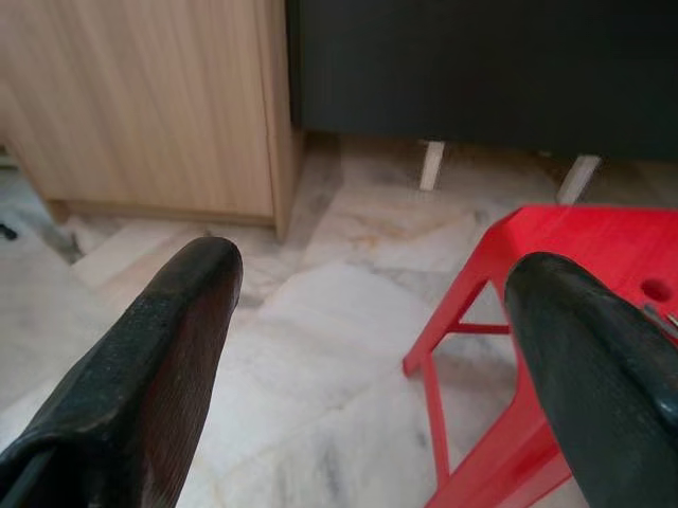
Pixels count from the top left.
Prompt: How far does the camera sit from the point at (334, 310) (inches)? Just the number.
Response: 37

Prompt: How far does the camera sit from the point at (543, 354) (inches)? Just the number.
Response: 3

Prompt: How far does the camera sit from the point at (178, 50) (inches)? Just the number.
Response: 29

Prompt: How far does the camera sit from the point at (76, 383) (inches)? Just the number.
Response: 2

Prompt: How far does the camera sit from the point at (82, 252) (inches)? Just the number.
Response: 39

